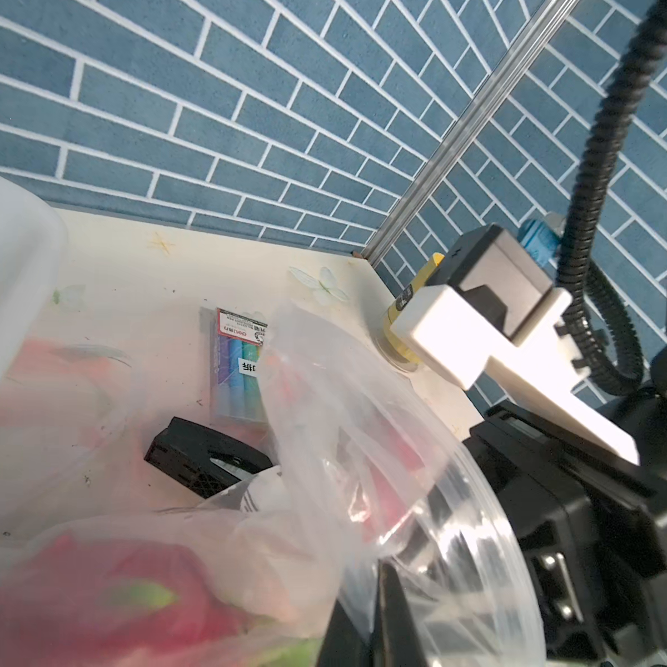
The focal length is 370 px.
The along-axis distance from the fingertips to the marker pack seen at [239, 370] works out to 271 mm.
Measured against the claw, the marker pack seen at [239, 370] lies left.
